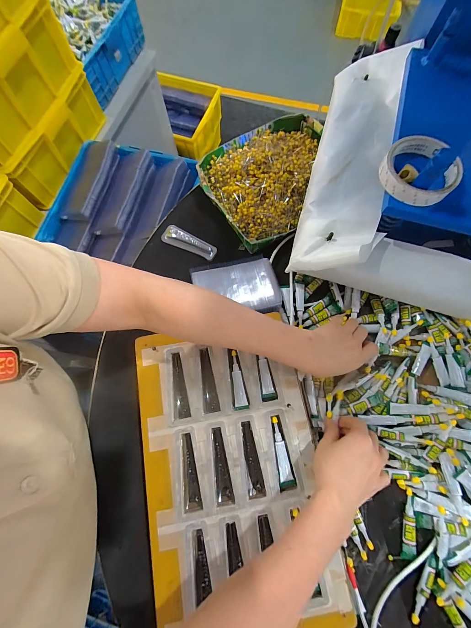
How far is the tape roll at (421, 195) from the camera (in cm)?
31.7
